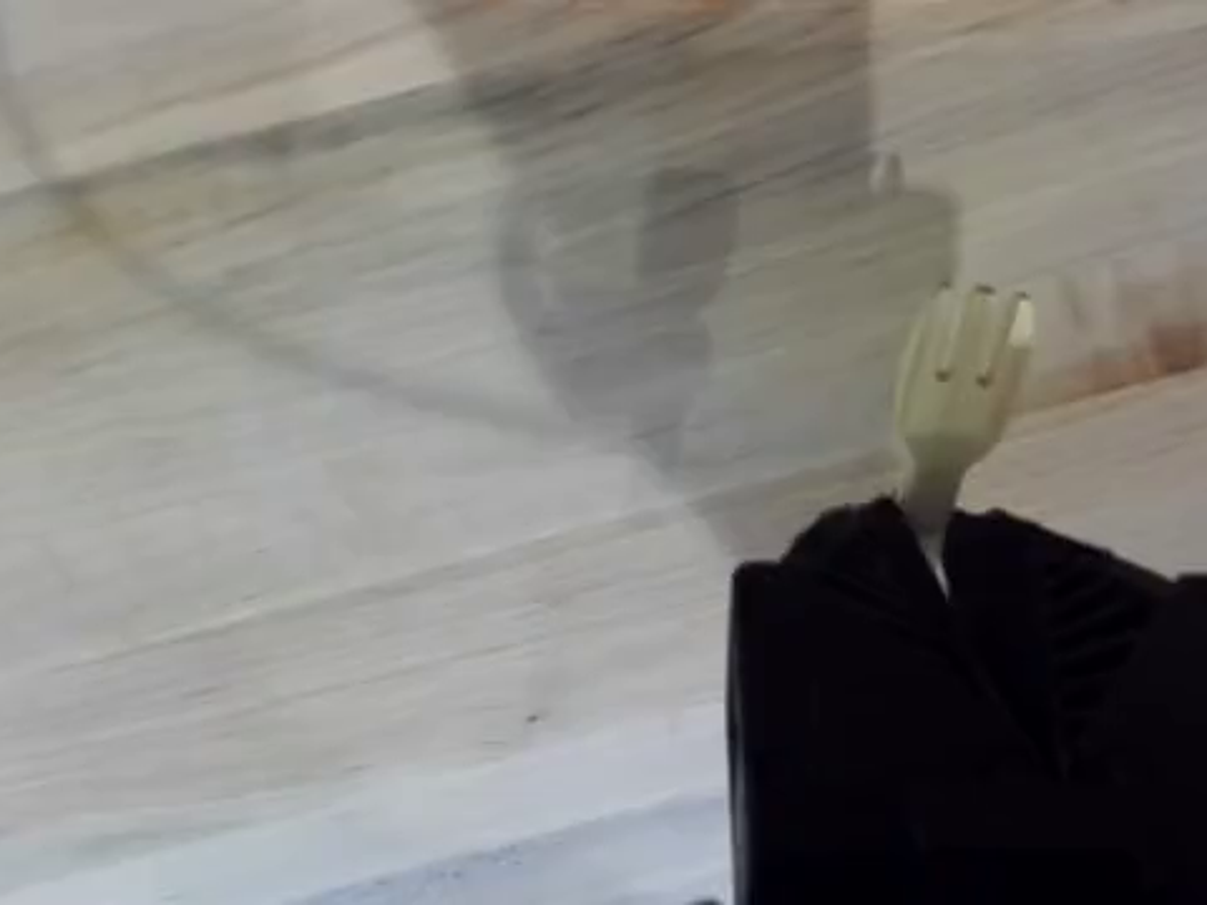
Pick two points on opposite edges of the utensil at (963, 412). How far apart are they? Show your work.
Real size ≈ 2.5 cm
Edge pixels: (892, 392), (1006, 425)
Size in pixels = √((1006 - 892)² + (425 - 392)²) = 119 px
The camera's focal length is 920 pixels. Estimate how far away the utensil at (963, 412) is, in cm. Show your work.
Depth = focal length · real size / size in pixels = 920 · 2.5 / 119 = 19.3 cm
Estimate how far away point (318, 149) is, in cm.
22.6
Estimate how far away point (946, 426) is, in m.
0.192
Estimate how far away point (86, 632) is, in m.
0.289
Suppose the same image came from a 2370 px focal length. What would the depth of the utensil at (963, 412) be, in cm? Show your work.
Depth = focal length · real size / size in pixels = 2370 · 2.5 / 119 = 49.8 cm
